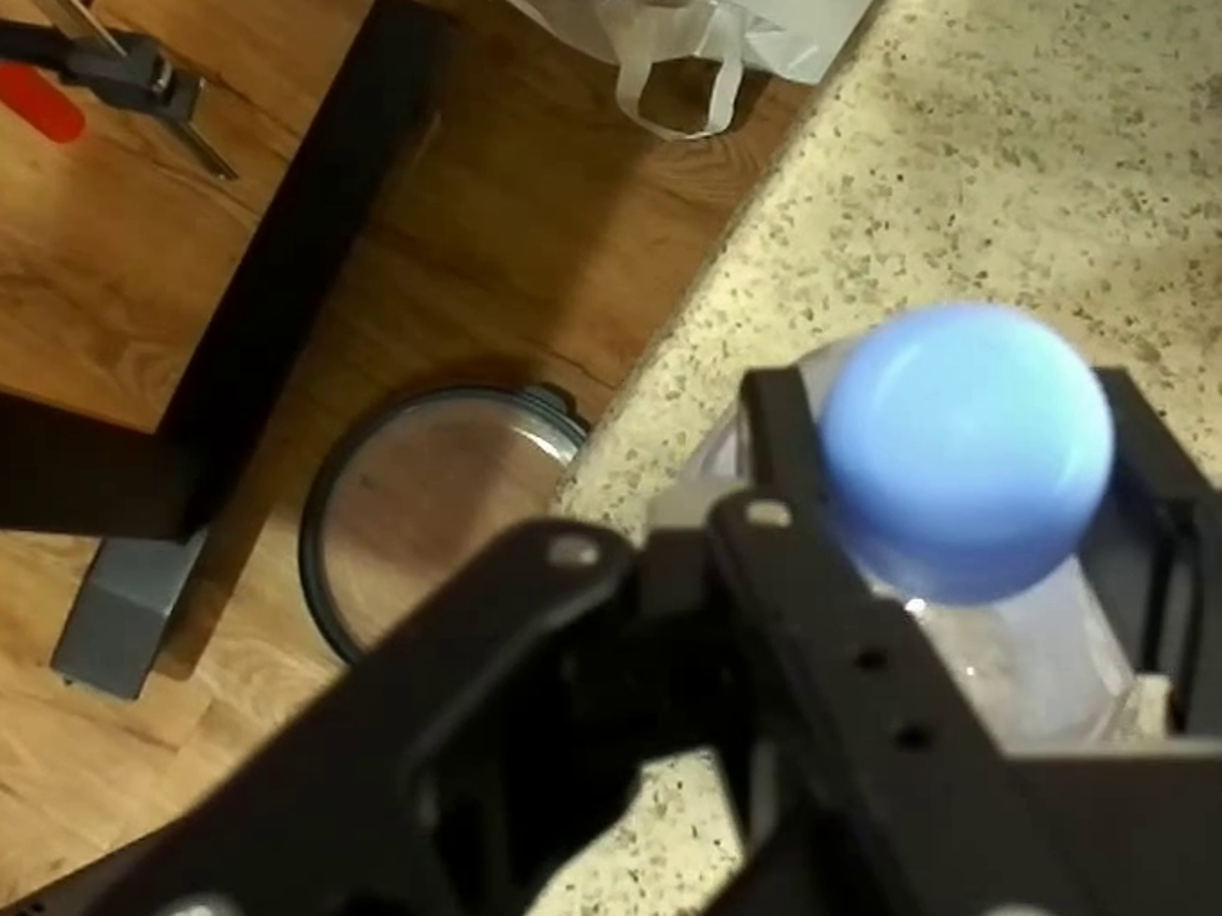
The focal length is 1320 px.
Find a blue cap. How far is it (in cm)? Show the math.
Position in the image: (967, 432)
Edges: (952, 304), (987, 601)
Apparent size = sqrt((987 - 952)**2 + (601 - 304)**2) = 299 px
Actual size ~ 3.5 cm
Depth = focal length * actual size / apparent size = 1320 * 3.5 / 299 = 15.5 cm
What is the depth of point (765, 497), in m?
0.131
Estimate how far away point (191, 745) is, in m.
1.173
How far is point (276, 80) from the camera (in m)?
1.268
